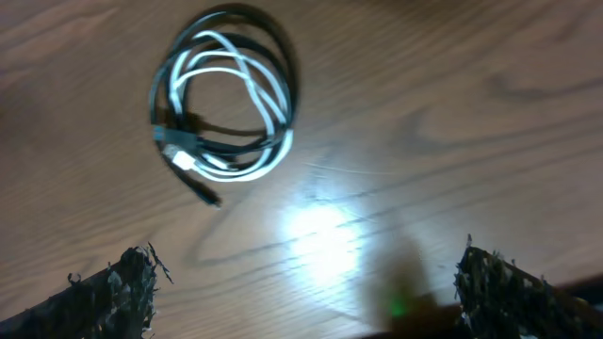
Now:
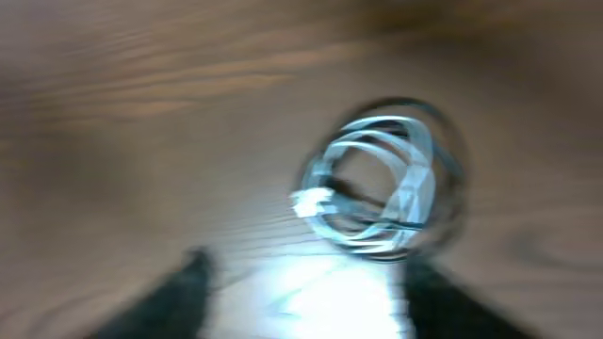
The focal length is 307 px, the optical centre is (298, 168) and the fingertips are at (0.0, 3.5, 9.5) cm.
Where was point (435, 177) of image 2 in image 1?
[275, 77]
